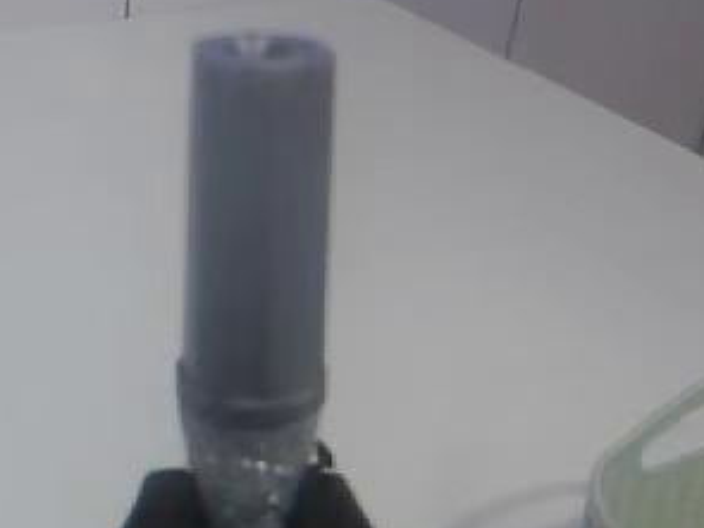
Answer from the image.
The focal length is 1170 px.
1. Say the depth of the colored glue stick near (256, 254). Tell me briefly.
Maybe 10.0cm.
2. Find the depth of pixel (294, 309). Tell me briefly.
Close to 10.3cm.
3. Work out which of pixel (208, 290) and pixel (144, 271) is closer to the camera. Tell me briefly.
Should be pixel (208, 290).
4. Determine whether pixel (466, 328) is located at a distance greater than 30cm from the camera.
Yes
